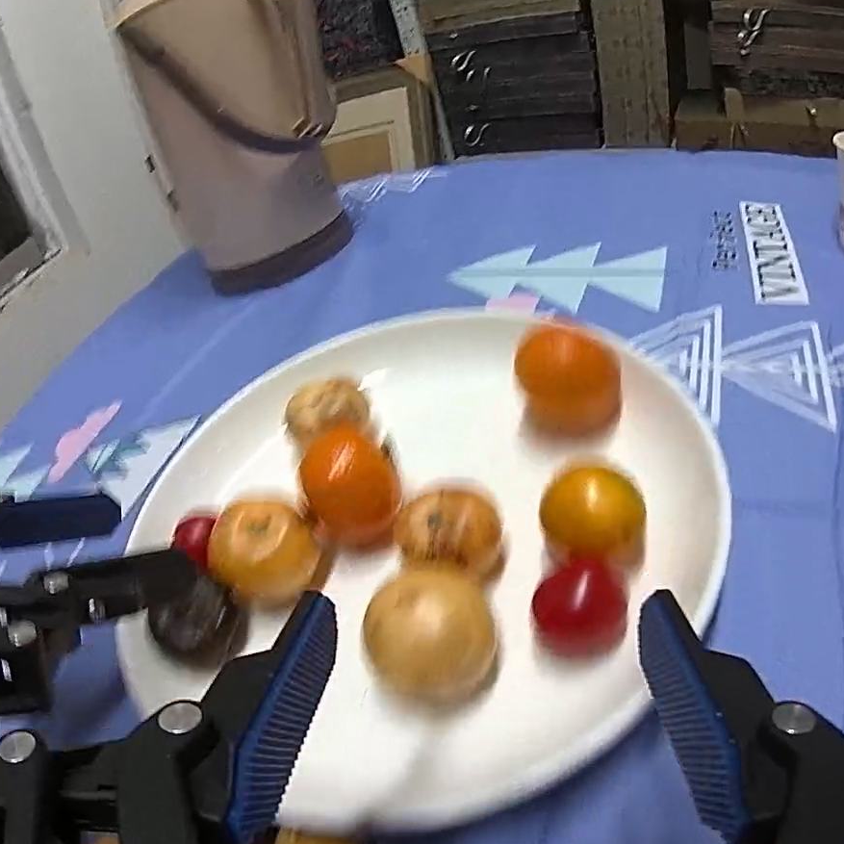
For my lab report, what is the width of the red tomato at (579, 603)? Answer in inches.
Around 1.2 inches, I'd say.
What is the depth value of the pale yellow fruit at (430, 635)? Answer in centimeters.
Roughly 17.3 centimeters from the viewpoint.
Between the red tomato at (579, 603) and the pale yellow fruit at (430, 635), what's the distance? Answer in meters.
About 0.047 meters, straight-line.
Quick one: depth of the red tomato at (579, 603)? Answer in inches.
7.1 inches, roughly.
